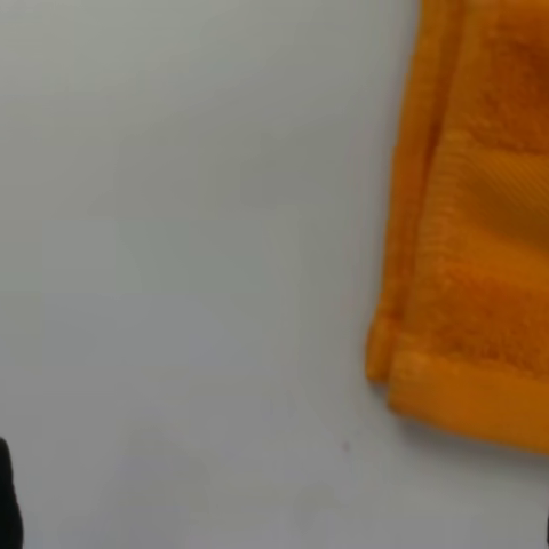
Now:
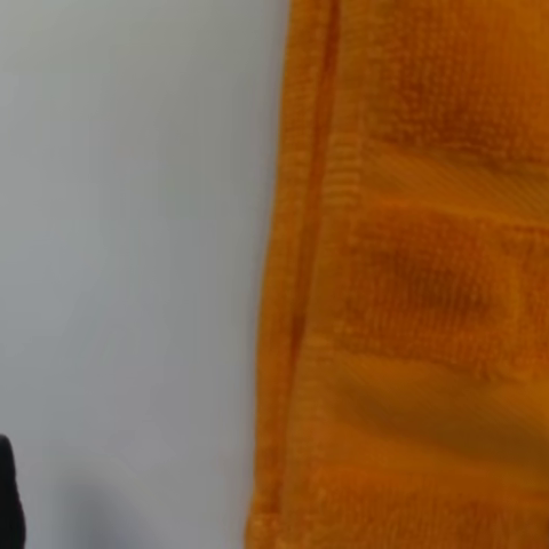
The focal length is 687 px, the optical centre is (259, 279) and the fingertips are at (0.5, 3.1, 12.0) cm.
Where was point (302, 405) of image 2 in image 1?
[435, 201]
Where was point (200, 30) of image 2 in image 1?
out of view
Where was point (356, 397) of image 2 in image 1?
[482, 197]
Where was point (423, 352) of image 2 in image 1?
out of view
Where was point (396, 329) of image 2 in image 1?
[526, 123]
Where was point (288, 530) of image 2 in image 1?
[413, 322]
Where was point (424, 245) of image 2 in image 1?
out of view
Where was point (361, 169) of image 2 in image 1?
out of view
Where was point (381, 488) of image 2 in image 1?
[501, 286]
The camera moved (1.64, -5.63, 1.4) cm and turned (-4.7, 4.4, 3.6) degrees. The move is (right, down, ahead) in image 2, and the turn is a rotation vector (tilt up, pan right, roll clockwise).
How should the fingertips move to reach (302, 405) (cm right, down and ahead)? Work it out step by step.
In image 1: (435, 201)
Lens distortion: small
With the camera's turn undone = (435, 201) rotated by (4.7, -4.4, -3.6) degrees = (375, 136)
Disparity in y = 136 - 405 = -269 px
Pixels from centre = 136 - 279 = -143 px
Depth = (focal length * move down - pixels from centre * move ahead) / disparity = (687 * (-5.63) - (-143) * 1.4) / (-269) = (-3867.81 - (-200.2)) / (-269) = -3667.61 / (-269) = 13.6 cm
Right of the camera = (x - centre x) * depth / focal length = (302 - 259) * 13.6 / 687 = 0.9 cm
Down from the camera = (y - centre y) * depth / focal length = (405 - 279) * 13.6 / 687 = 2.5 cm
Offset = (right, down, depth) - fingertips = (0.9, 2.5, 13.6) - (0.5, 3.1, 12.0) = (0.4, -0.6, 1.6) cm
Between the fingers? no
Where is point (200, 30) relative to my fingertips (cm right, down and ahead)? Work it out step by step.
In image 1: out of view, so can't triangulate
Estimated depth: about 12.5 cm
Right of the camera = (x - centre x) * depth / focal length = (200 - 259) * 12.5 / 687 = -1.1 cm
Down from the camera = (y - centre y) * depth / focal length = (30 - 279) * 12.5 / 687 = -4.5 cm
Offset = (right, down, depth) - fingertips = (-1.1, -4.5, 12.5) - (0.5, 3.1, 12.0) = (-1.6, -7.6, 0.5) cm
Between the fingers? no
